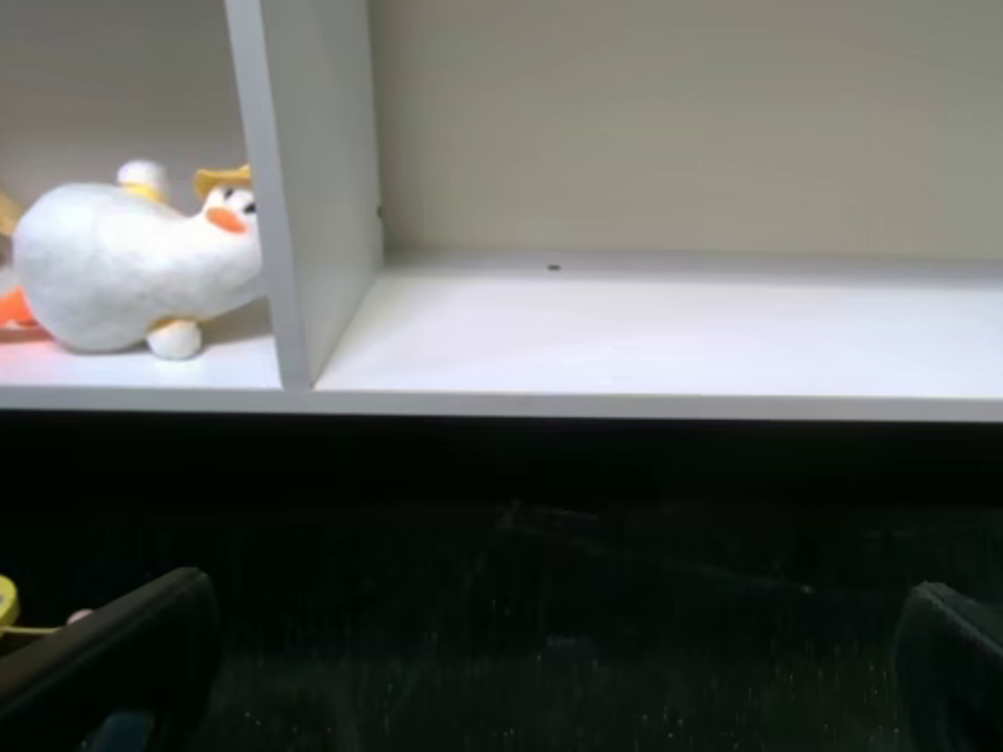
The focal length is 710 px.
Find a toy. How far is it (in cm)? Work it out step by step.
Position in the image: (135, 268)
Edge pixels: (78, 349), (81, 186)
Apparent size = sqrt((81 - 78)^2 + (349 - 186)^2) = 163 px
Physical size: about 7.6 cm
Distance = focal length * physical size / apparent size = 710 * 7.6 / 163 = 33.1 cm
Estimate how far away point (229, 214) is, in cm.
32.8
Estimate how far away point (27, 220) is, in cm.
32.7
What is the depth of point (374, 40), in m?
0.426
